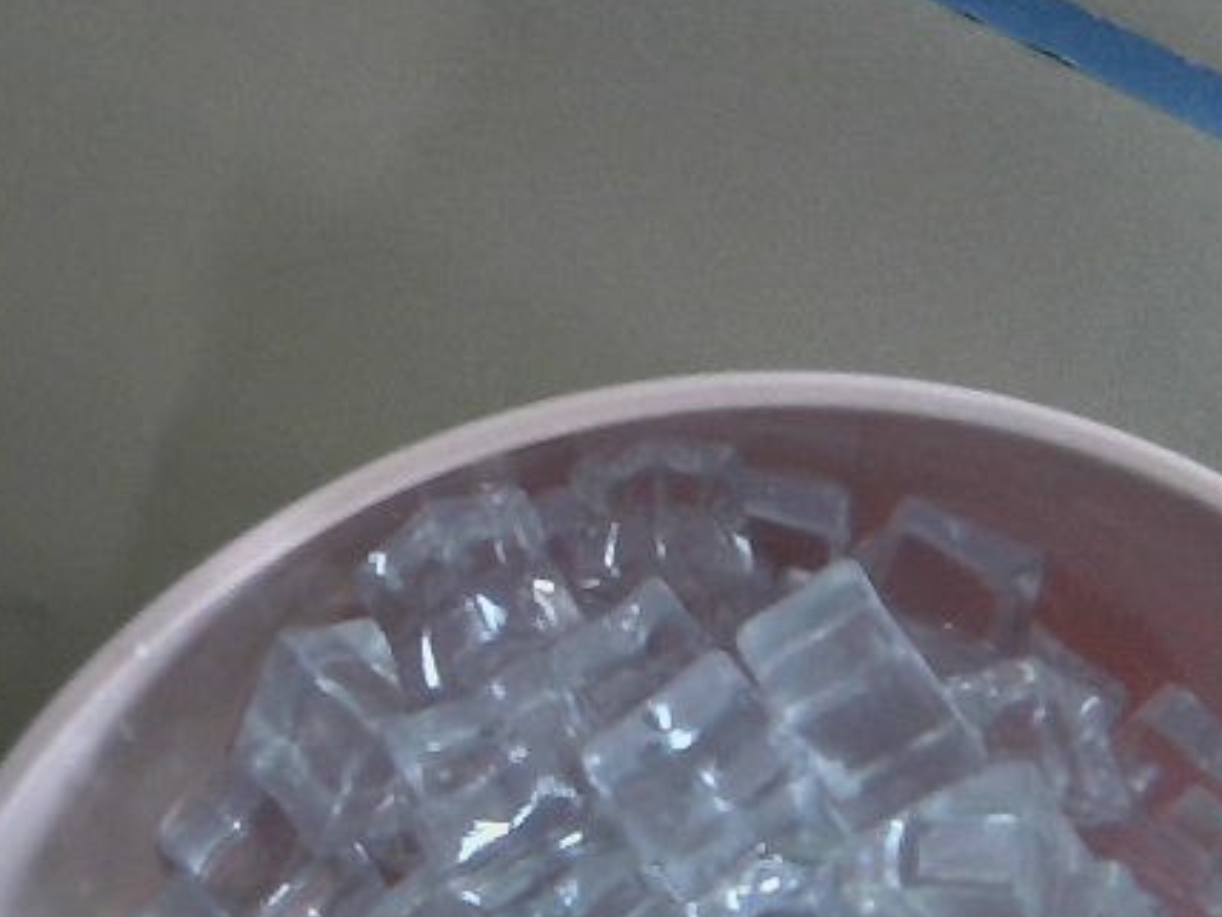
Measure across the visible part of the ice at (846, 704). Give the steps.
Physical size ≈ 1.8 cm
Endpoints: (799, 736), (918, 657)
Apparent size = sqrt((918 - 799)^2 + (736 - 657)^2) = 143 px
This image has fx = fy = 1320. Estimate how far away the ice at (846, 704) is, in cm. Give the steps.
Distance = focal length * physical size / apparent size = 1320 * 1.8 / 143 = 16.6 cm
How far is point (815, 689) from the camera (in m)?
0.17
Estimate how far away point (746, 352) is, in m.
0.23
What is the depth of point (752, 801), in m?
0.16
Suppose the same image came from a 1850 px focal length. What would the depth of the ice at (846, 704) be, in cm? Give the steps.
Distance = focal length * physical size / apparent size = 1850 * 1.8 / 143 = 23.3 cm
